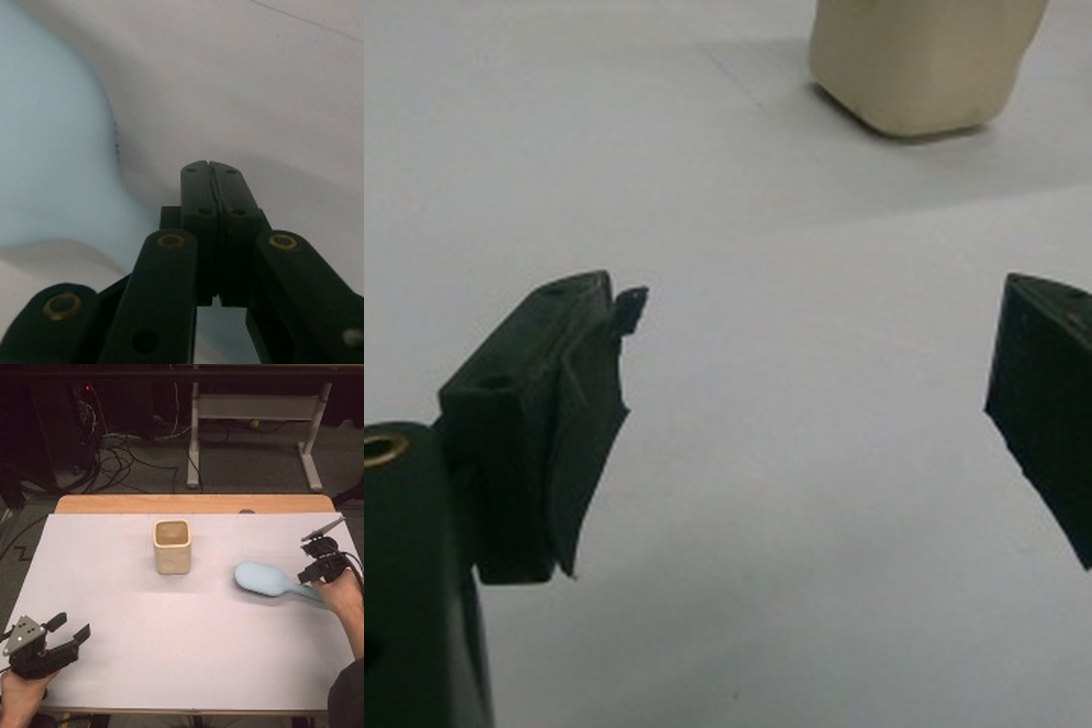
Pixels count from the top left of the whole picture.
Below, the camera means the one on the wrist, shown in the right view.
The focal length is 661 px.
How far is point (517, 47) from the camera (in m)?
0.322
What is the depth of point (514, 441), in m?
0.076
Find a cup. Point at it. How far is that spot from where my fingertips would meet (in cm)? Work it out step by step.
Where the fingertips would meet: pixel (803, 335), depth ≈ 10.8 cm
Cup: pixel (927, 58), depth ≈ 27.0 cm
Ahead = object depth - fingertip depth = 27.0 - 10.8 = 16.2 cm
Right of the fingertips ≈ 5.8 cm
Down from the fingertips ≈ -12.1 cm
Straight-line distance = sqrt(ahead^2 + right^2 + down^2) = sqrt(16.2^2 + 5.8^2 + (-12.1)^2) = 21.0 cm
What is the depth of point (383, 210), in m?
0.217
